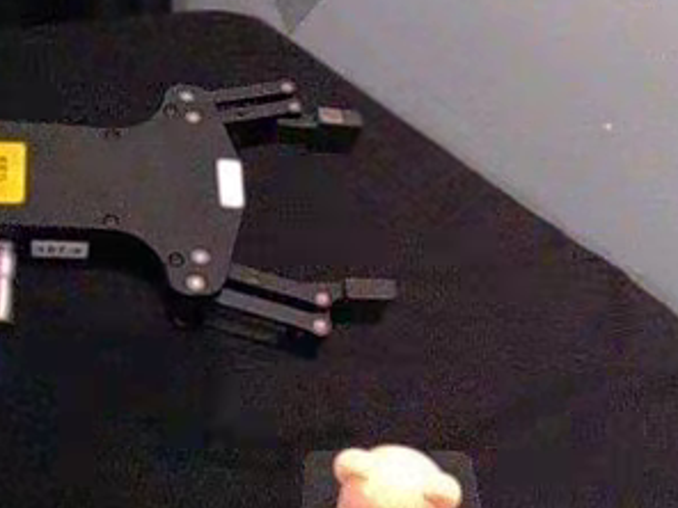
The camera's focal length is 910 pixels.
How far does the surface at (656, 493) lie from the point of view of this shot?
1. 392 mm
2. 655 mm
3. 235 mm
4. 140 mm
1.
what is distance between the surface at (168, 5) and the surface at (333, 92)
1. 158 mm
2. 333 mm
2.
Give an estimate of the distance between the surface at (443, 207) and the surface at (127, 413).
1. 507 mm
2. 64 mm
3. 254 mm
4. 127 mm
3.
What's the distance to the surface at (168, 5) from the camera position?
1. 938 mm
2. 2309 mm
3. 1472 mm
1.
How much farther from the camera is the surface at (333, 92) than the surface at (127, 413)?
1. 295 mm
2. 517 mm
1.
